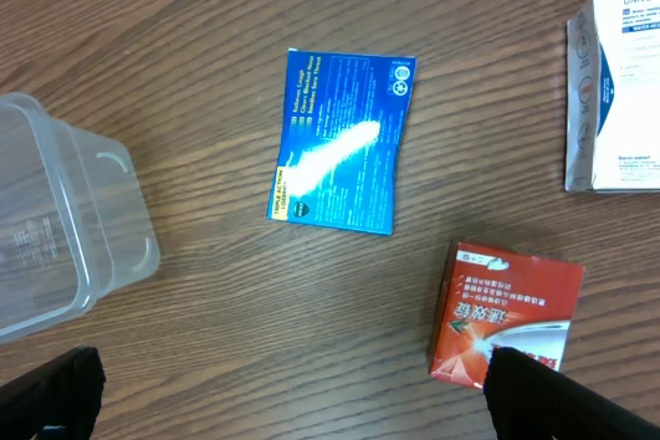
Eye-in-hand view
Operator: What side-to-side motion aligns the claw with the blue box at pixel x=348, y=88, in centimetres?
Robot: 3.7 centimetres right
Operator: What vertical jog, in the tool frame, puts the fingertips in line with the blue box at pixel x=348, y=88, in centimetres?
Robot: 4.2 centimetres up
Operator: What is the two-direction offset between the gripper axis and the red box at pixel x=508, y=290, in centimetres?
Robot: 12.9 centimetres right, 6.3 centimetres down
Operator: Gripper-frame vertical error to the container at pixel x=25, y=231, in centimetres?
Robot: 8.0 centimetres down
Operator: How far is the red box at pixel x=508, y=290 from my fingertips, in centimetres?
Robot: 19.2 centimetres
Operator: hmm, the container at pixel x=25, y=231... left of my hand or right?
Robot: left
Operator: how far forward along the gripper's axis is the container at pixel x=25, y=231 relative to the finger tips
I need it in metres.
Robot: 0.237 metres
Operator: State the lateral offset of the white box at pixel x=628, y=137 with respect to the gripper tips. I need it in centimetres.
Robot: 18.3 centimetres right
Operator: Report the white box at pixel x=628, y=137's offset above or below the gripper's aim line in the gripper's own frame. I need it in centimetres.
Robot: 2.3 centimetres up
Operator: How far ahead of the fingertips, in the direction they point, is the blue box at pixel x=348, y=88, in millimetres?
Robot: 193 millimetres
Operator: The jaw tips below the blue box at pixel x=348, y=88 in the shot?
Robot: yes
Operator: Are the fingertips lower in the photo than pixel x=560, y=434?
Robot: no
